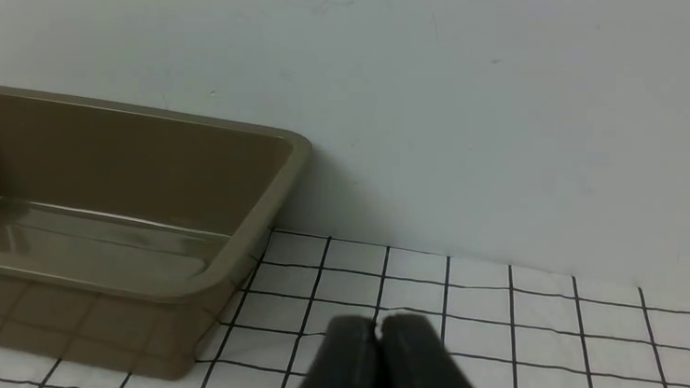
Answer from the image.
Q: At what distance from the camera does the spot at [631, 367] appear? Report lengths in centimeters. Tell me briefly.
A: 57.3 centimeters, roughly.
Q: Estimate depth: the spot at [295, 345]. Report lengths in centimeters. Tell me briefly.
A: It's about 57.5 centimeters away.
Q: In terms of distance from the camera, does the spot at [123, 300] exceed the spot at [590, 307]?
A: no
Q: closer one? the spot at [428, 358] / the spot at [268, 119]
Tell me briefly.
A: The spot at [428, 358] is closer to the camera.
